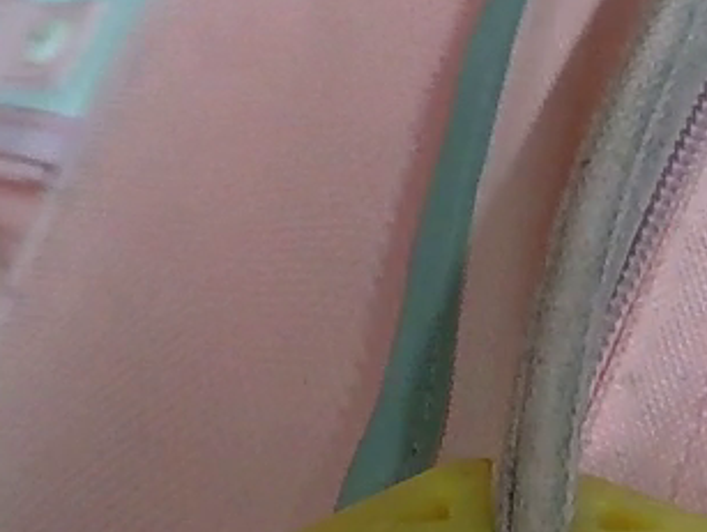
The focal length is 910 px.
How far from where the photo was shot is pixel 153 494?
172mm

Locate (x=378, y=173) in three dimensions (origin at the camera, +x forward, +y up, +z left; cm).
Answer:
(17.0, 1.7, -0.5)

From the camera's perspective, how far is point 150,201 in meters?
0.20

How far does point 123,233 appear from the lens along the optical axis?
19.5cm

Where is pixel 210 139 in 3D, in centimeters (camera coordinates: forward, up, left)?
(19.5, 2.7, 2.9)

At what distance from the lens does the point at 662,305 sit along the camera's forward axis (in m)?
0.11

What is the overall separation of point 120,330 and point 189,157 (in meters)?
0.04

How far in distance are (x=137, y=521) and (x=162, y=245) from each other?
0.05m

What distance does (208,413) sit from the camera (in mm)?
173

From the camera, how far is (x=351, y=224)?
6.72 inches

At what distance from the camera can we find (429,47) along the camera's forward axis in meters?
0.17

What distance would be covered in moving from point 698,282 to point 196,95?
0.410 feet

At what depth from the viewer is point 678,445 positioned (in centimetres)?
10.3

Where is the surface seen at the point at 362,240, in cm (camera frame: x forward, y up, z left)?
(16.8, 0.5, -0.2)

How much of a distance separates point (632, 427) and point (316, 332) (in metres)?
0.07

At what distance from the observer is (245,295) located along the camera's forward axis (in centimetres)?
17.8
